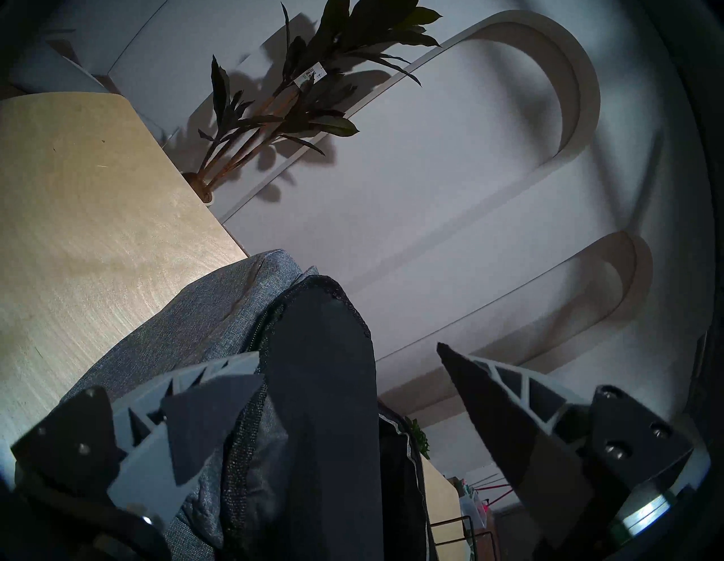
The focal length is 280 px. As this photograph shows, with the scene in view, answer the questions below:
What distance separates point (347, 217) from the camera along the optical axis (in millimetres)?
1621

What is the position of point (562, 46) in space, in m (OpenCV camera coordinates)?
(1.063, -1.206, 1.074)

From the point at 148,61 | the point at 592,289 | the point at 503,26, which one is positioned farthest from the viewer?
the point at 592,289

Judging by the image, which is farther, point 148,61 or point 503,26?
point 148,61

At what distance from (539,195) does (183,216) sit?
5.064 feet

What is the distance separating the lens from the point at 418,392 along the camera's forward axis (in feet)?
7.133

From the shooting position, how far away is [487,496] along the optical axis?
9.238ft

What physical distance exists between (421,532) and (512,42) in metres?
1.896

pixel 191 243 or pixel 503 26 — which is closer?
pixel 191 243

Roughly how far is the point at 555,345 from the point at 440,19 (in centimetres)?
218.2

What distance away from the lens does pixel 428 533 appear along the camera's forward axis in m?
0.287

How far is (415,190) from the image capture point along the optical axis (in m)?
1.526

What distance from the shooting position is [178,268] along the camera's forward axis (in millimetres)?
337

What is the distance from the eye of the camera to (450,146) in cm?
141.2

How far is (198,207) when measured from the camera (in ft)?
1.401

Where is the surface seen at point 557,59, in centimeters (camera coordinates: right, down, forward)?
(107.0, -117.0, 115.2)

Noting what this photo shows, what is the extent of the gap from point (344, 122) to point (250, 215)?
0.825m

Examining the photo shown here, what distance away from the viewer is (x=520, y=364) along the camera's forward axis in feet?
6.543

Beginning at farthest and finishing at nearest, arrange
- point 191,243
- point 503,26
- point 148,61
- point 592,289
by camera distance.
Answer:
1. point 592,289
2. point 148,61
3. point 503,26
4. point 191,243

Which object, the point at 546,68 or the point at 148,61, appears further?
the point at 148,61

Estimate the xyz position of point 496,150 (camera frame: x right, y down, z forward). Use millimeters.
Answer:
(752, -696, 1400)

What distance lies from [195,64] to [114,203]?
159.0 centimetres

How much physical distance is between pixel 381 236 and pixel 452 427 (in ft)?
5.224
